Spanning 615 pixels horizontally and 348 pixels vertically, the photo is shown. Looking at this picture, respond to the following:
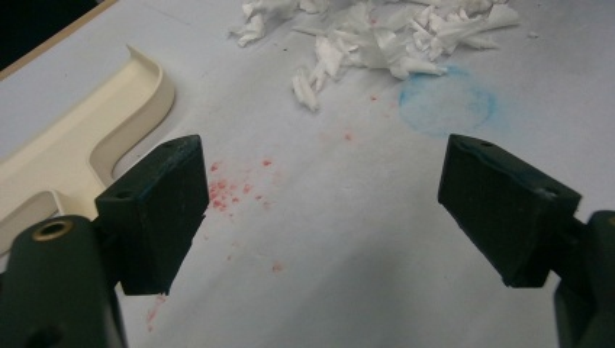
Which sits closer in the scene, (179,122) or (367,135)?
(367,135)

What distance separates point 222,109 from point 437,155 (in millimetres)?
135

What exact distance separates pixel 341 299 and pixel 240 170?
0.288 feet

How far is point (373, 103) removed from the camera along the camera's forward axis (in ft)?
0.569

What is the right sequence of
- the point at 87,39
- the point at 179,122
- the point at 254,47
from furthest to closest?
the point at 87,39 → the point at 254,47 → the point at 179,122

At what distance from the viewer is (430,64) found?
0.562 feet

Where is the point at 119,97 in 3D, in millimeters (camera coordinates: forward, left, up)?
(245, 147, 60)

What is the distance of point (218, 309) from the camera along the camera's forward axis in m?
0.135

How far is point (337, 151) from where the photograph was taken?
0.534 feet

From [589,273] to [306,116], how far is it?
5.68 inches

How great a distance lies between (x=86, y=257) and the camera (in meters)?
0.059

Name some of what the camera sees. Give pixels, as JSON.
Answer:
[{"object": "faint blue ring", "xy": [448, 102]}]

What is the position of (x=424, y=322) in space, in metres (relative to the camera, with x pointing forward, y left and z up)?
(0.112, -0.042, -0.053)

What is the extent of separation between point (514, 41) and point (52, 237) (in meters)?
0.213

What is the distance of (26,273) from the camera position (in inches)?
2.15

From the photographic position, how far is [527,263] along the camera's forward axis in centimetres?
7.1

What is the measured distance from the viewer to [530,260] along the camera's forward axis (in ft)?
0.232

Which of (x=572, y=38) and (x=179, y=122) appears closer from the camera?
(x=572, y=38)
